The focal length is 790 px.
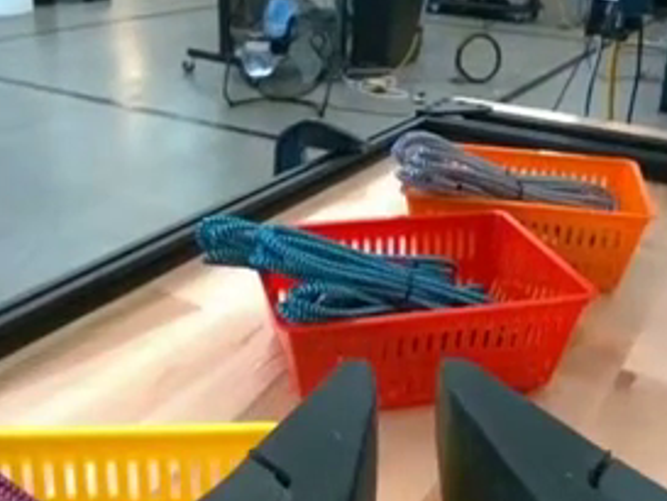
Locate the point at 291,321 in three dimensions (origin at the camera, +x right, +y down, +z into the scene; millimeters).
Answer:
(-19, 32, 354)

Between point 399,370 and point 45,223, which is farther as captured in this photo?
point 45,223

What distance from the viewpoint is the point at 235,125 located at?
3.97m

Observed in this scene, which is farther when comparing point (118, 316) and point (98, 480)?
point (118, 316)

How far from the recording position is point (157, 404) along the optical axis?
1.307 ft

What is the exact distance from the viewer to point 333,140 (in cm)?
70.5

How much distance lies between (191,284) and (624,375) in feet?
0.89

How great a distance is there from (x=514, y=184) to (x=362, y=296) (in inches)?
6.94

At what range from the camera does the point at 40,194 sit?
10.119 feet

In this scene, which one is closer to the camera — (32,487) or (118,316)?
(32,487)

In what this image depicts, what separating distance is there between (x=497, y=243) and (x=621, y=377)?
0.336 ft

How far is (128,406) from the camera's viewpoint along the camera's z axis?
39.7cm

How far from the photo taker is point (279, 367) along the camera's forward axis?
42.9cm

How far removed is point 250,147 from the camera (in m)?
3.64

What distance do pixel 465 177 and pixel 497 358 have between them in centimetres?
14.4

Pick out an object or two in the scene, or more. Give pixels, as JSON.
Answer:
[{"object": "black white USB cables", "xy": [487, 174]}]

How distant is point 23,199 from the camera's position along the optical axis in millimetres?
3027

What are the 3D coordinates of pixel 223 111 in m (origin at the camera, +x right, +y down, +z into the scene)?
(-0.583, -0.738, 4.200)
